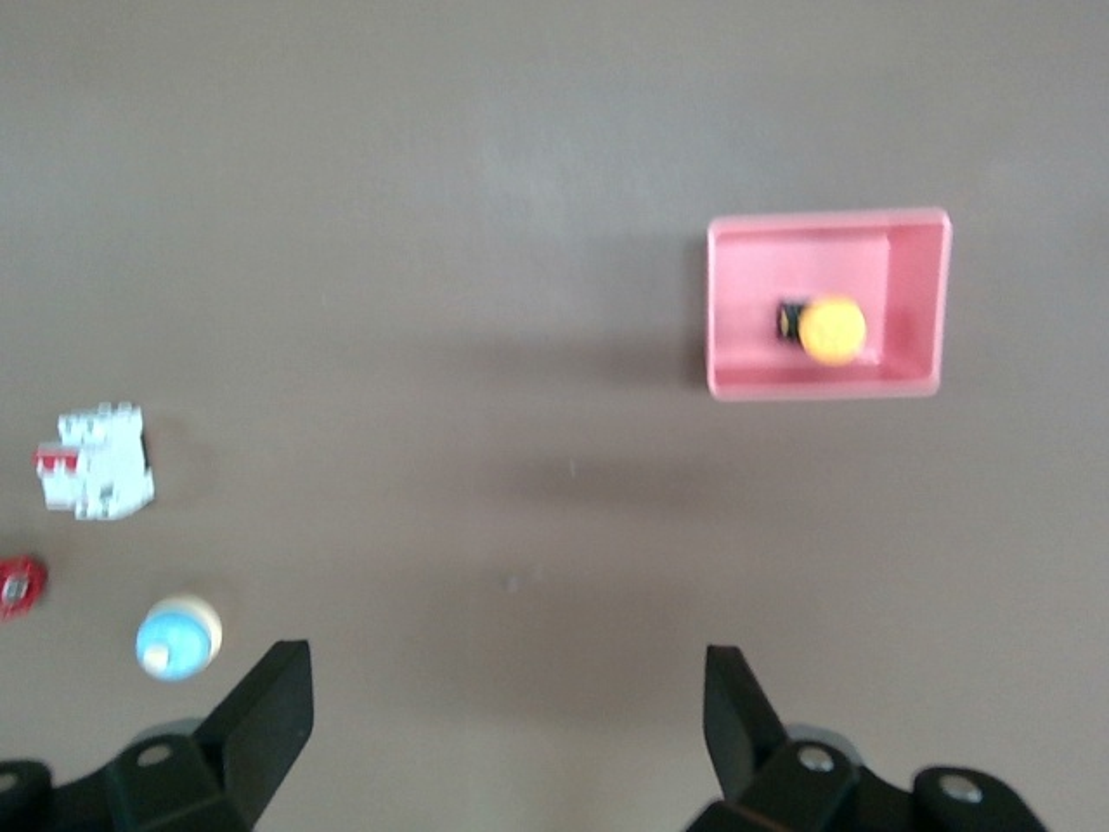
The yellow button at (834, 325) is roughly 3.8 cm across.
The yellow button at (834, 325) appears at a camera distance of 39.9 cm.
